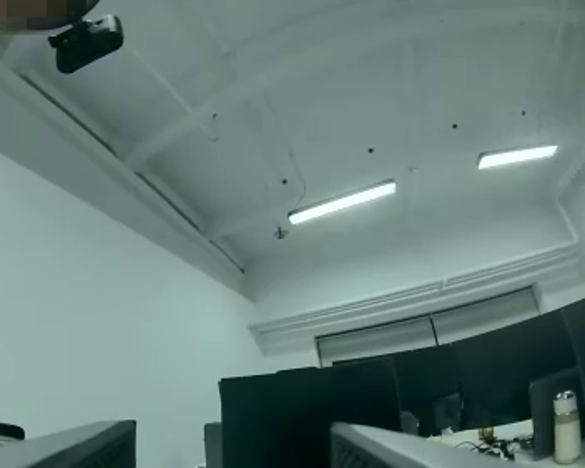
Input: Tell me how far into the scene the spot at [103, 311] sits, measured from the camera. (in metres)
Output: 1.3 m
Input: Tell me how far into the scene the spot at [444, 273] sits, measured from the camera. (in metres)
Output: 3.4 m
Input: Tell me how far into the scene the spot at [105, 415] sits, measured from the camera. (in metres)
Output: 0.9 m
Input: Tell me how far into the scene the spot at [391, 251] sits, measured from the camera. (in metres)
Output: 3.8 m
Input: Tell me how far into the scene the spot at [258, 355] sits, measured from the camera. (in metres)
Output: 3.4 m
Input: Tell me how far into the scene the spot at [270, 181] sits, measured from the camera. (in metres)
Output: 3.2 m
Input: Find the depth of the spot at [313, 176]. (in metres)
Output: 3.2 m
